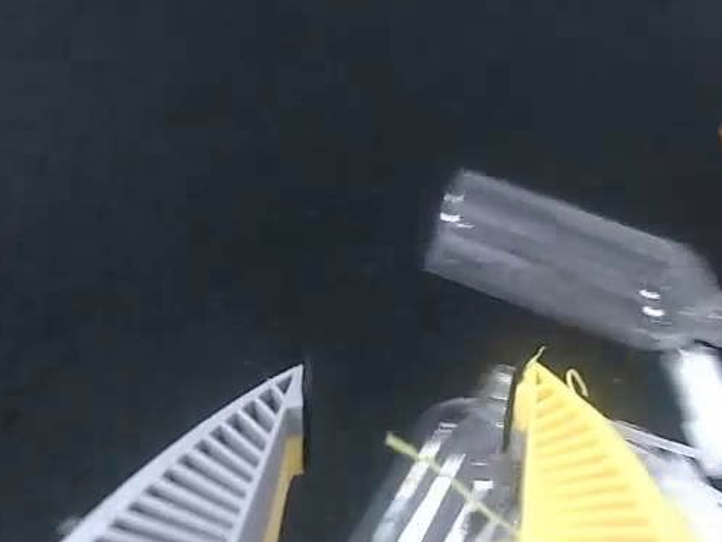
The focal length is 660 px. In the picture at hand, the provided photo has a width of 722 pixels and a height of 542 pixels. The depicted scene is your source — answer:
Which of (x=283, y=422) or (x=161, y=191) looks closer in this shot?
(x=283, y=422)

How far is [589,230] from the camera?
24.6 centimetres

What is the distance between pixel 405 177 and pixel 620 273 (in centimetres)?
9.2

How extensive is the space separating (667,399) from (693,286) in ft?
0.14

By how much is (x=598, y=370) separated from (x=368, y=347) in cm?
8.3

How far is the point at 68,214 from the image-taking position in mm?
259

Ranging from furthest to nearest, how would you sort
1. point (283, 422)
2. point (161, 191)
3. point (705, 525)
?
point (161, 191)
point (705, 525)
point (283, 422)

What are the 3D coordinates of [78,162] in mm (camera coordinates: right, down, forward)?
(-114, -44, 270)

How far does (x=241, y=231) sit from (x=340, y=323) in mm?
54

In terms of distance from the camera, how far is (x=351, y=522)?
8.36 inches

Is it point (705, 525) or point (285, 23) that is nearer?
point (705, 525)

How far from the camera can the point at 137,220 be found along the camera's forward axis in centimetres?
25.8

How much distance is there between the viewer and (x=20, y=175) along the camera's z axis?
267 mm

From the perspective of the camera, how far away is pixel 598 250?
0.24 m

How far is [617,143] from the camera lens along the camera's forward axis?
28.0 centimetres

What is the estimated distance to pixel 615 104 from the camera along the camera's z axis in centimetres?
28.9

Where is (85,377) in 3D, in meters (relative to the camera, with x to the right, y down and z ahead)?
(-0.095, 0.037, 0.232)

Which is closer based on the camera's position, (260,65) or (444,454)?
(444,454)

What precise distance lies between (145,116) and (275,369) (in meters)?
0.13

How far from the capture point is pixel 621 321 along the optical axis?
240mm

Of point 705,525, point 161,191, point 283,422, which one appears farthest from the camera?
point 161,191

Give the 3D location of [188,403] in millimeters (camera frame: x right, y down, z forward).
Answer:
(-59, 46, 228)

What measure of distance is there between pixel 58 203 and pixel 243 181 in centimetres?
7.2
